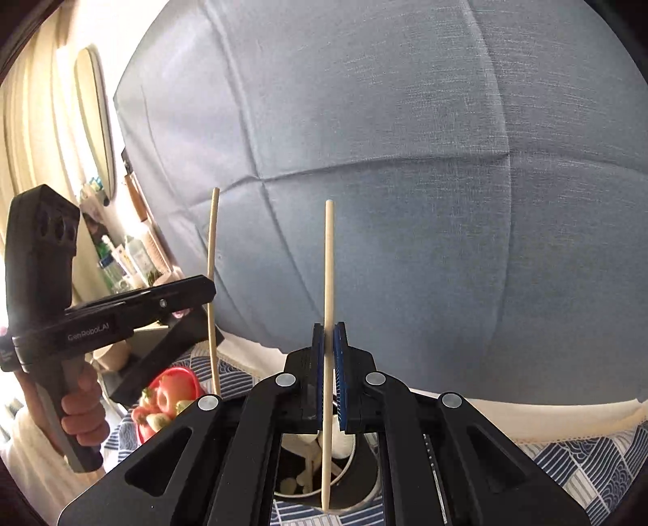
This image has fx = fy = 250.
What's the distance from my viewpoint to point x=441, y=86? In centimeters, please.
10.7 centimeters.

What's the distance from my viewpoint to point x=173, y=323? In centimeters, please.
51.5 centimeters.

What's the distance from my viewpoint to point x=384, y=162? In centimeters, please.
15.7 centimeters.

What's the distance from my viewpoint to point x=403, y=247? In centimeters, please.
18.9 centimeters.

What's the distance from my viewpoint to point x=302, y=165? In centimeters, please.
19.1 centimeters.

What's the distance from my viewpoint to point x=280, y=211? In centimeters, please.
23.2 centimeters.

